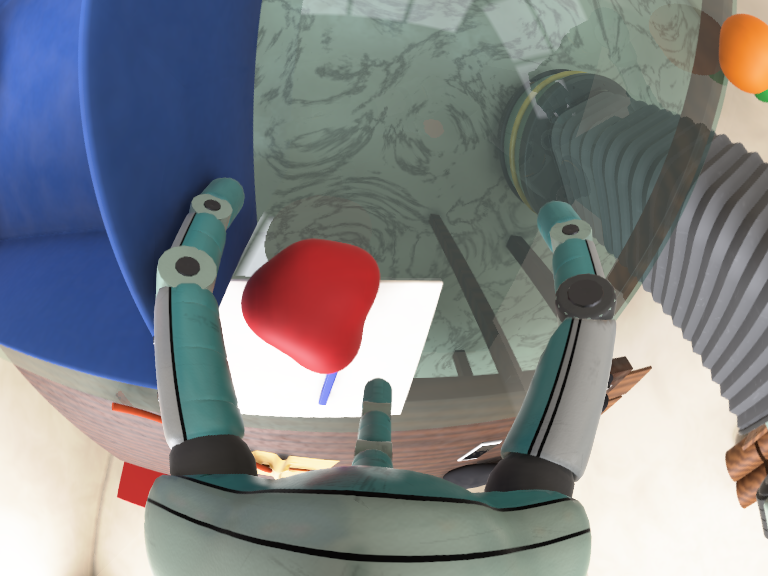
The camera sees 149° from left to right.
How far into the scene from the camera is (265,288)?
0.163 metres

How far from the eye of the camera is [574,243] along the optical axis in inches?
3.21

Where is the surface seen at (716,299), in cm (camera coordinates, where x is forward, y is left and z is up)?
(26.1, -55.8, -1.9)

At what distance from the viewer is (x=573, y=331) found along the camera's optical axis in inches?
2.33

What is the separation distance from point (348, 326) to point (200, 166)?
117 millimetres

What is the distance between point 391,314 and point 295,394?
0.184 m

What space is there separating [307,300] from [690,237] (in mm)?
578

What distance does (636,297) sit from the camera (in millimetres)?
1389

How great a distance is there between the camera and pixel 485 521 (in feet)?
0.080

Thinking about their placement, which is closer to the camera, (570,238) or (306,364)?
(570,238)

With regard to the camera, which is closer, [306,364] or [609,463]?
[306,364]

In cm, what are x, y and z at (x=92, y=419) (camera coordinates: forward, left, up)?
(52.5, 91.6, -41.3)

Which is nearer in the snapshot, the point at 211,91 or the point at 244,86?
the point at 211,91

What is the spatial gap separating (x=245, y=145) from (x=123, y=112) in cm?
11.2

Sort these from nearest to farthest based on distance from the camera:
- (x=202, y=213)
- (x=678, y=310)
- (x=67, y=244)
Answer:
(x=202, y=213) → (x=67, y=244) → (x=678, y=310)

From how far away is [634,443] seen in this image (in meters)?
1.197

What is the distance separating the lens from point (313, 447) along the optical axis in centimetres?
60.2

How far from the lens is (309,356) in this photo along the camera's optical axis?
163 millimetres

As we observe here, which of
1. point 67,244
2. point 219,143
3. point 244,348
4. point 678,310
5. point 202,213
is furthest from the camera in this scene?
point 678,310

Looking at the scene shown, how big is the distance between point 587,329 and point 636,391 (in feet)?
6.839

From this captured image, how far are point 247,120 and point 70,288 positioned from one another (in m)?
0.166

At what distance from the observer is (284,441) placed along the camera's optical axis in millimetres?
568

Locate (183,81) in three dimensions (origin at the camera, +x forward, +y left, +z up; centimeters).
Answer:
(6.5, 6.8, 7.0)
